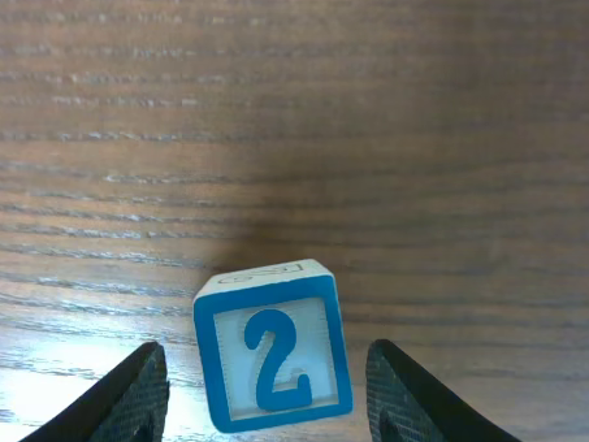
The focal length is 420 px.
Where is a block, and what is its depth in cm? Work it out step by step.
Pixel: (267, 308)
Opposite edges: (201, 358), (342, 334)
Size in the image = sqrt((342 - 201)**2 + (358 - 334)**2) = 143 px
Real size ~ 2.9 cm
Distance = focal length * real size / size in the image = 420 * 2.9 / 143 = 8.5 cm
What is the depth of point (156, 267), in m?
0.116
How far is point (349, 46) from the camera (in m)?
0.116
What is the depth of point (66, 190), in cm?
11.6
